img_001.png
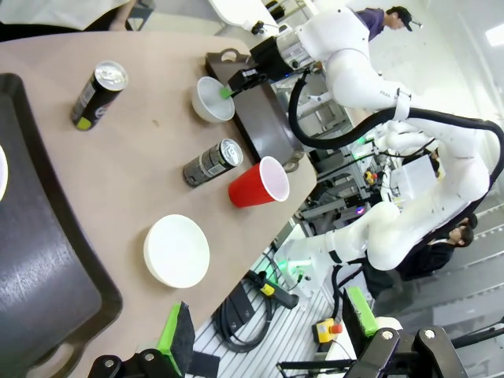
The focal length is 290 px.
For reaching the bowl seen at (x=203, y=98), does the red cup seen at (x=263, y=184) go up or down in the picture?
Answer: up
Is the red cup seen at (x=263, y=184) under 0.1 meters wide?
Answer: yes
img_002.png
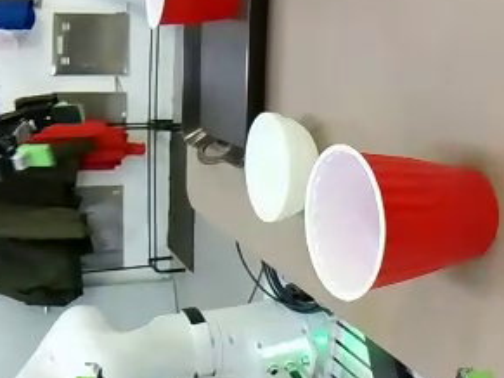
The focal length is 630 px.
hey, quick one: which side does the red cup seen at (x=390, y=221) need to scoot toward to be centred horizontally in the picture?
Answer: left
